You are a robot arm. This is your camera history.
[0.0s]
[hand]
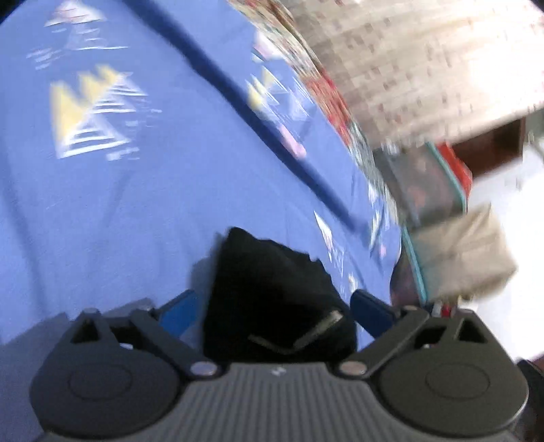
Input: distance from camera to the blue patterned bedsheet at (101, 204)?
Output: 14.6cm from the camera.
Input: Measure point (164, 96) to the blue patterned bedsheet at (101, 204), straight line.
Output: I get 17.4cm.
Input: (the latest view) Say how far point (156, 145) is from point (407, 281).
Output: 100.7cm or so.
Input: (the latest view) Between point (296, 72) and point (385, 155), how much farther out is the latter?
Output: by 86.0cm
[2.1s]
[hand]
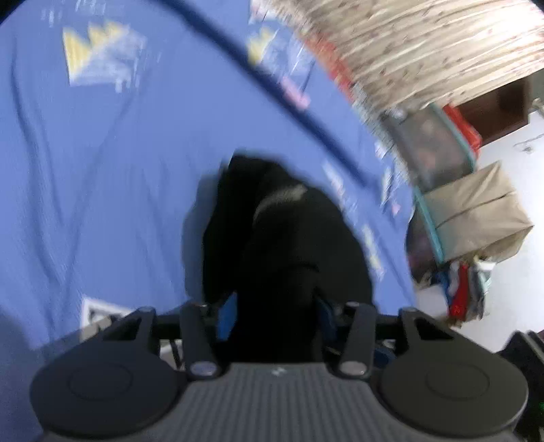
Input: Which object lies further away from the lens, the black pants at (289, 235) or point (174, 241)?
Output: Point (174, 241) is the more distant one.
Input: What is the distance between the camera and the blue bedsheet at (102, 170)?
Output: Maybe 12.8cm.
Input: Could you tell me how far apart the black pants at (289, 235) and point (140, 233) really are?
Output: Estimated: 9.1cm.
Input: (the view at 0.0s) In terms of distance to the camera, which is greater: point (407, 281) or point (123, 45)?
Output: Point (407, 281) is more distant.
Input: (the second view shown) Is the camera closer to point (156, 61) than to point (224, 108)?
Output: Yes.
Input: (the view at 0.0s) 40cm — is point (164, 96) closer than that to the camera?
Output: Yes.
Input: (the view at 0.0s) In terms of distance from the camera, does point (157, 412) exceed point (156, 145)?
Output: No.
